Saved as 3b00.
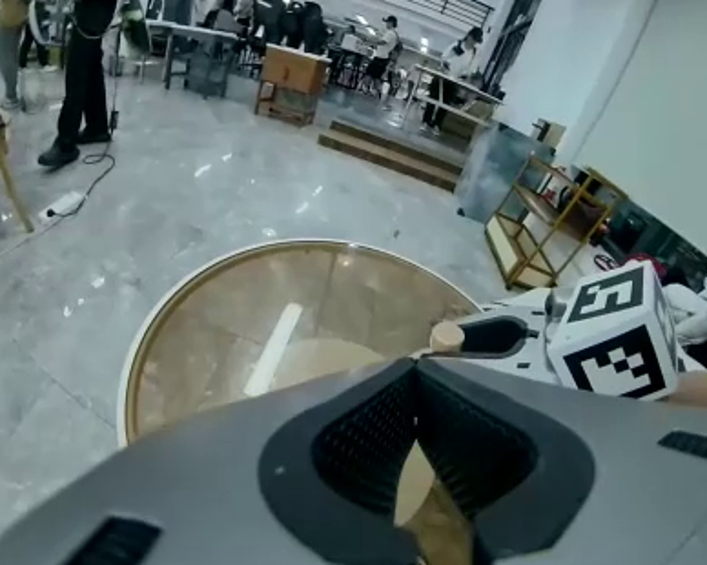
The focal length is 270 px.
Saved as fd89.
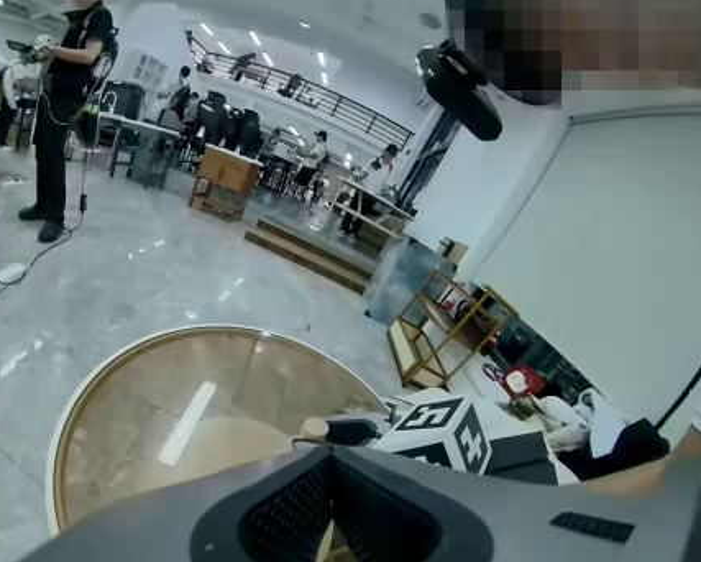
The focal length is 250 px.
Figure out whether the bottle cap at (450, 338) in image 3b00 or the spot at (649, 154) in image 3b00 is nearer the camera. The bottle cap at (450, 338) in image 3b00.
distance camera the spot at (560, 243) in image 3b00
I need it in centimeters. 147.3 centimetres.
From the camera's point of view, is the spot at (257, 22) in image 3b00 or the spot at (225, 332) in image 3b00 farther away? The spot at (257, 22) in image 3b00.
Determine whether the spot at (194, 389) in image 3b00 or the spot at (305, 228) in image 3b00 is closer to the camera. The spot at (194, 389) in image 3b00.
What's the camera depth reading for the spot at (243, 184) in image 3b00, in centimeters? 152.3 centimetres.
